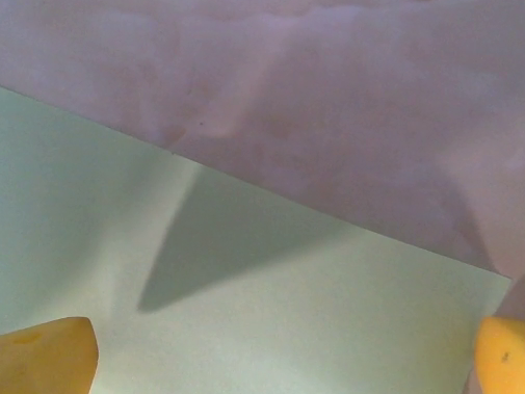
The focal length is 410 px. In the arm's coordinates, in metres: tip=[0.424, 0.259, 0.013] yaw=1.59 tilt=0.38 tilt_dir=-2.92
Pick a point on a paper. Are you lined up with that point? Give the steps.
Paper: pixel (244, 309)
Where the gripper would land: (286, 333)
Offset right in the picture ≈ -0.010 m
Offset up in the picture ≈ 0.005 m
Picture right, in the arm's axes = (cos(yaw), sin(yaw)) = (cos(1.59), sin(1.59)) = (-0.019, 1.000)
Picture up, in the arm's axes = (-sin(yaw), cos(yaw)) = (-1.000, -0.019)
Move = offset right * picture right + offset up * picture up = -0.010 * (-0.019, 1.000) + 0.005 * (-1.000, -0.019) = (-0.005, -0.010) m
Goal = tip + move = (0.424, 0.259) + (-0.005, -0.010) = (0.419, 0.249) m
Distance to move = sqrt((-0.005)^2 + (-0.010)^2) = 0.011 m
Lined up (within 0.02 m)? 0.011 < 0.02, so yes
